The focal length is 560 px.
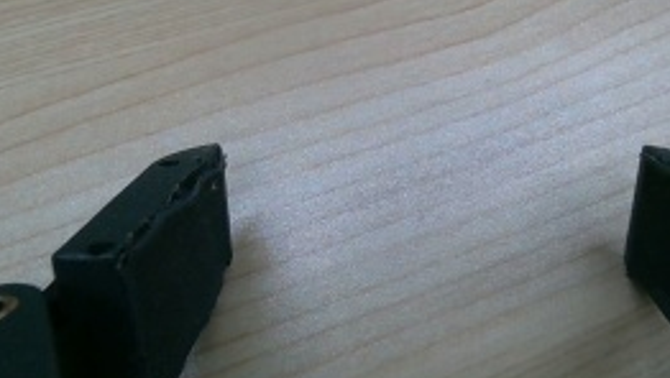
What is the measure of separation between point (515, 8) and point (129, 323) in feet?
0.353

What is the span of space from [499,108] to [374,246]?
41 millimetres

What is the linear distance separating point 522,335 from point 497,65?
0.059 meters

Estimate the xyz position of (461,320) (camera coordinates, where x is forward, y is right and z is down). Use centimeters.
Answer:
(9.8, 2.2, 2.3)

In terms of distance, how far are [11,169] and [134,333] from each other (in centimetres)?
7.0

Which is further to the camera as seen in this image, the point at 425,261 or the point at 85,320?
the point at 425,261

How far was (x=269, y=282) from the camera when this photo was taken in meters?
0.104

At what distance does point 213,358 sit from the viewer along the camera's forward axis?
9.9cm

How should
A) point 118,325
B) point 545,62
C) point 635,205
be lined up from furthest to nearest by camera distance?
1. point 545,62
2. point 635,205
3. point 118,325

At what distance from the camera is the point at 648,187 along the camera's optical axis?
8.2 cm

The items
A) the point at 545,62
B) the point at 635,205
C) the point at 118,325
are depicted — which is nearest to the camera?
the point at 118,325

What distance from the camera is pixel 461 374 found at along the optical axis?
95 mm

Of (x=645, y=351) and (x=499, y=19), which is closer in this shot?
(x=645, y=351)

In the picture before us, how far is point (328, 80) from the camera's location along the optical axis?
122 mm

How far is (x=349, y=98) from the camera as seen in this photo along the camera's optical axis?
119mm

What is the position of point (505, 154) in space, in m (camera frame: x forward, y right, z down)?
(0.111, 0.035, -0.007)

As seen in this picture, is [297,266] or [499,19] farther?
[499,19]

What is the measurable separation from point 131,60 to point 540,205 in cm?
9.4

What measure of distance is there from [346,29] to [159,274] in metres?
0.078

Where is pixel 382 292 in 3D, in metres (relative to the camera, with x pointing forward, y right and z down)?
(0.101, 0.009, 0.019)

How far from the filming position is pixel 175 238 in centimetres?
7.3

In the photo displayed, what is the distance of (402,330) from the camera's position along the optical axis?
98mm

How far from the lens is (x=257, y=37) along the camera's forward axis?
12.8 centimetres
